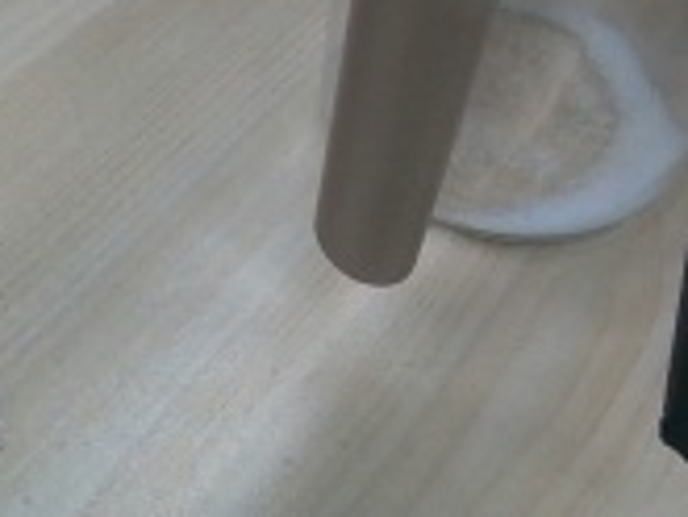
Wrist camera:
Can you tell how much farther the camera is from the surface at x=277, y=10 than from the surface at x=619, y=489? 0.063m.
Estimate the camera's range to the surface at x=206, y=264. 0.175m.
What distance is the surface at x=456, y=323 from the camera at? 0.173m.
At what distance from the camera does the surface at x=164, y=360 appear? 0.162m.
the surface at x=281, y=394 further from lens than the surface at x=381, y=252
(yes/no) Yes.
